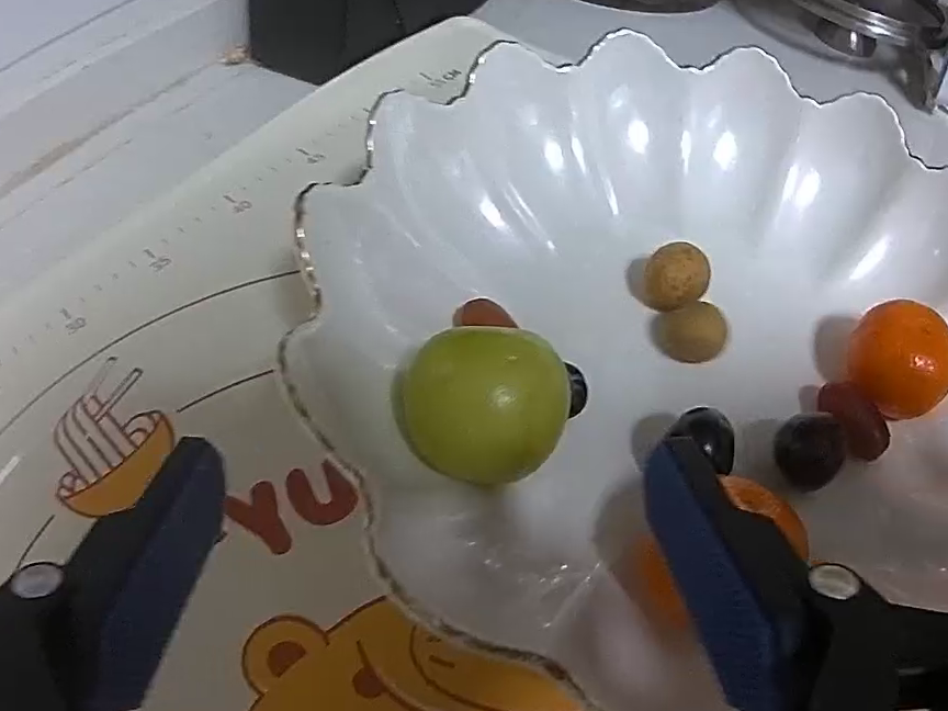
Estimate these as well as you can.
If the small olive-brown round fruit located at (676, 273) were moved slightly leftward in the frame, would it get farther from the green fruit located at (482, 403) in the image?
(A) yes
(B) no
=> (B) no
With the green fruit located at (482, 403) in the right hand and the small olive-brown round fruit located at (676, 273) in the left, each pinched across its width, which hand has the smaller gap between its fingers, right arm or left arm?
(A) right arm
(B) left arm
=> (B) left arm
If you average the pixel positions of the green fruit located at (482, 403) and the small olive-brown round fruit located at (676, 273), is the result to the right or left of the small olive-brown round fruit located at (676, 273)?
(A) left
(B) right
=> (A) left
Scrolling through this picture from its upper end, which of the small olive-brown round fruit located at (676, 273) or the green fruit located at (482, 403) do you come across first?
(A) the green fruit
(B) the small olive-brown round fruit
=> (B) the small olive-brown round fruit
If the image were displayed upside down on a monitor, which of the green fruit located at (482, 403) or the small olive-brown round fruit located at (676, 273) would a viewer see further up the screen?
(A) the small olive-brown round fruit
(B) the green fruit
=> (B) the green fruit
